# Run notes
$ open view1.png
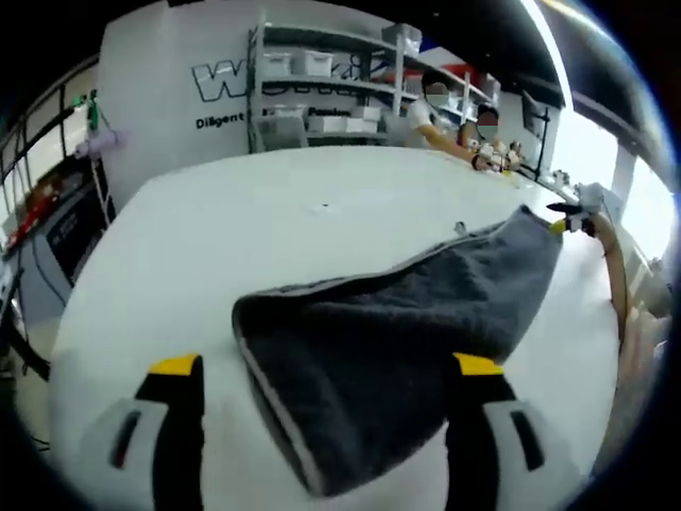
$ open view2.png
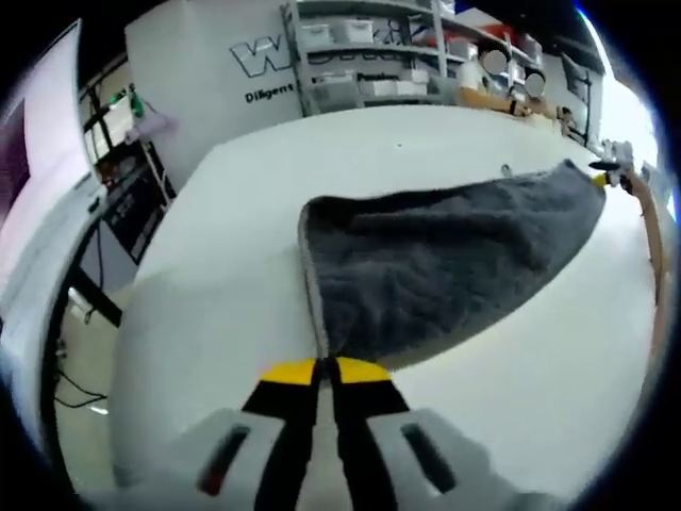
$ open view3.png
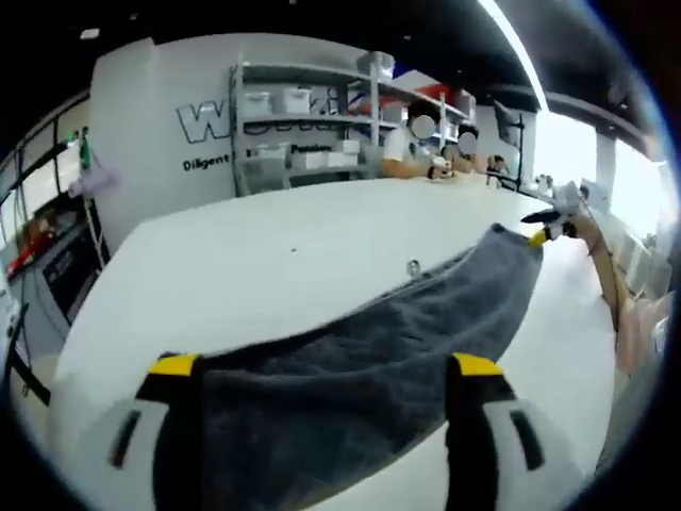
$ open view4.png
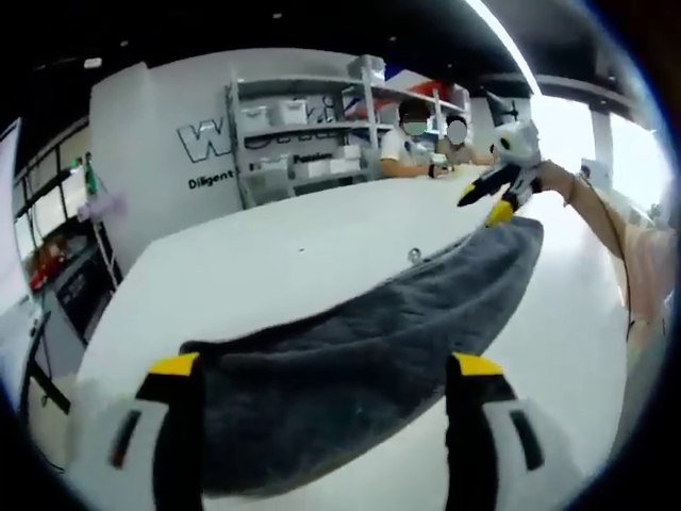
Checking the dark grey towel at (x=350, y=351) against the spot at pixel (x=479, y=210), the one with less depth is the dark grey towel at (x=350, y=351).
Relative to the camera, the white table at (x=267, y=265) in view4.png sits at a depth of 0.39 m.
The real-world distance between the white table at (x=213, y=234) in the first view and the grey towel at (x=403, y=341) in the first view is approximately 0.29 m.
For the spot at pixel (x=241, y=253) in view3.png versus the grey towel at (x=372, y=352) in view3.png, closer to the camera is the grey towel at (x=372, y=352) in view3.png.
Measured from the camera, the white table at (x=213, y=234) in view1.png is 0.30 m away.
